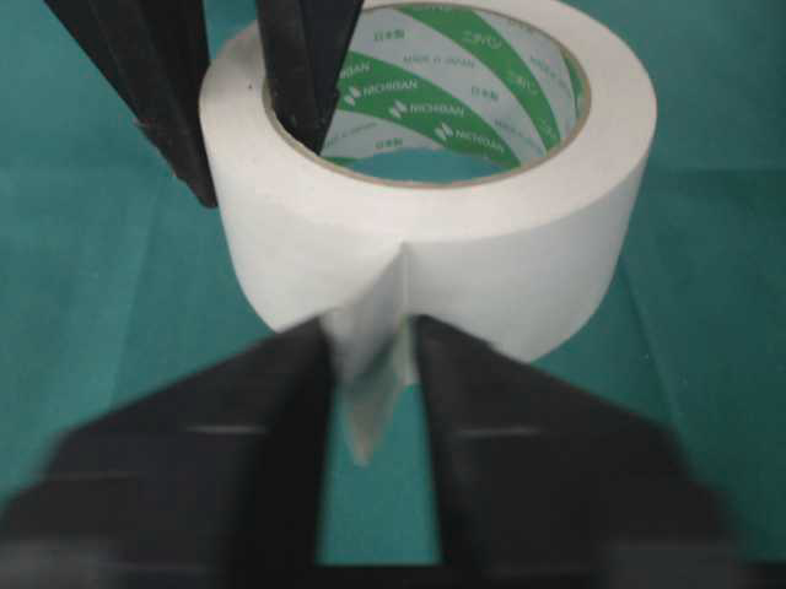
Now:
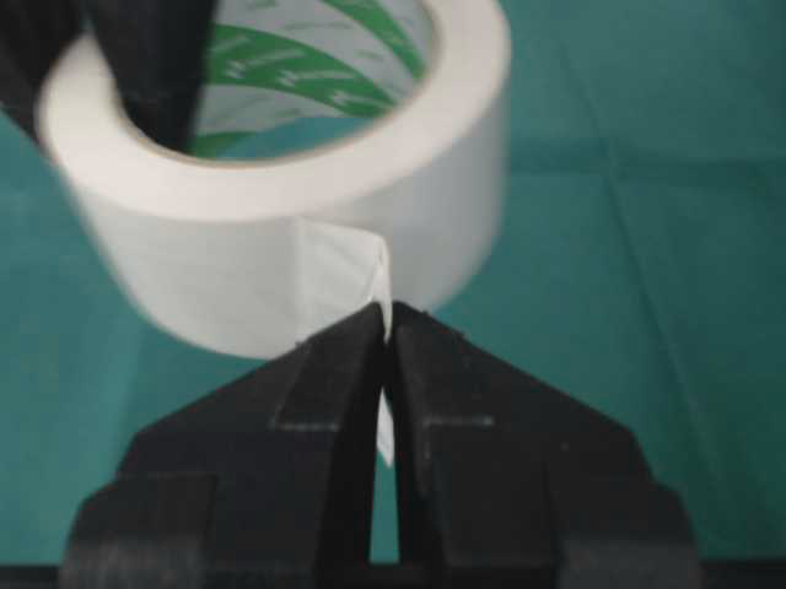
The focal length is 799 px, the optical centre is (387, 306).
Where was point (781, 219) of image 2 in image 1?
out of view
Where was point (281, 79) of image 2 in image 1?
[391, 109]
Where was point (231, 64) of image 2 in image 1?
[350, 90]
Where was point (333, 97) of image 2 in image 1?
[437, 131]
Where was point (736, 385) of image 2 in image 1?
out of view
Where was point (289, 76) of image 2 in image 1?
[398, 107]
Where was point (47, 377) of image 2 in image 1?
[110, 381]
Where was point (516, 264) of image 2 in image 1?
hidden
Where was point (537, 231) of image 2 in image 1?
hidden
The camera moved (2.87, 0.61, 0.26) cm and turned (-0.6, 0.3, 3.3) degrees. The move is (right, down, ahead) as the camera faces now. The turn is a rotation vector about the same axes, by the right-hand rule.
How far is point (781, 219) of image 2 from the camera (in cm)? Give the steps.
In image 1: out of view, so can't triangulate
Depth by eye ≈ 43.0 cm
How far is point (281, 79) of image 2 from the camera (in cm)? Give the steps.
In image 1: (391, 109)
Lens distortion: small
Without the rotation = (391, 109) rotated by (0.6, -0.3, -3.3) degrees = (375, 100)
Disparity in x = 375 - 281 = 94 px
Pixels from centre = 375 - 387 = -12 px
Depth = (focal length * move right - pixels from centre * move ahead) / disparity = (799 * 2.87 - (-12) * 0.26) / 94 = (2293.13 - (-3.12)) / 94 = 2296.25 / 94 = 24.4 cm
